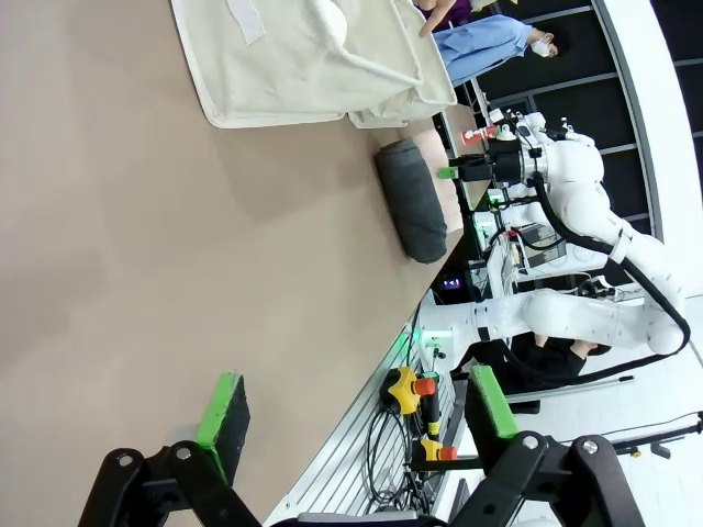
Prompt: For this image, is the camera closer to pixel (297, 45) or not, when compared with pixel (611, 421)?
Response: Yes.

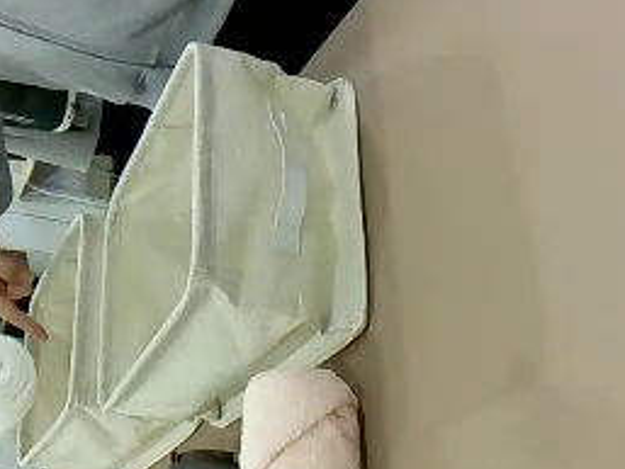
Prompt: For this image, is the camera closer to pixel (224, 15) or not, when compared with pixel (241, 275)?
Response: No.

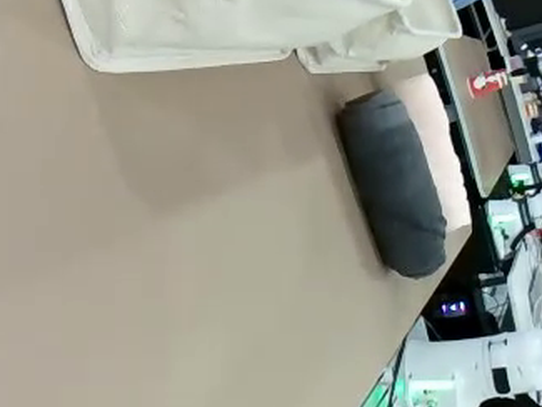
Prompt: For this image, is the camera closer to pixel (541, 279) or not, when compared with pixel (20, 311)?
Response: No.

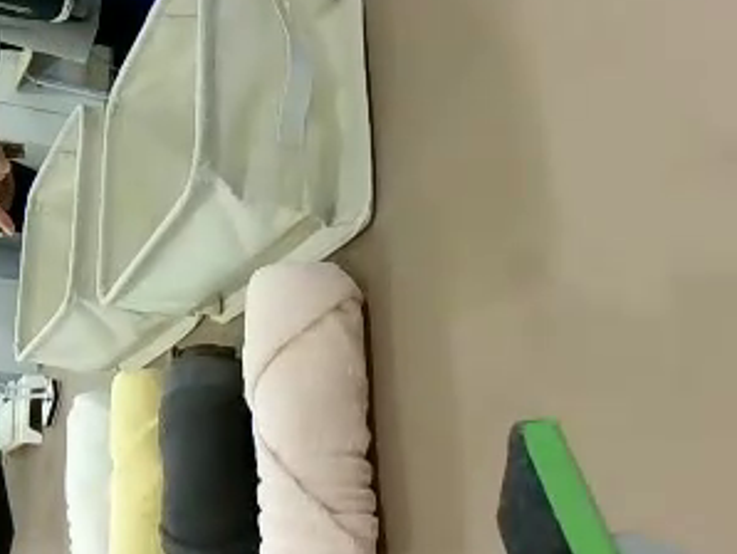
Prompt: For this image, is the camera closer to pixel (164, 23) or not, when compared with pixel (243, 226)?
Response: No.

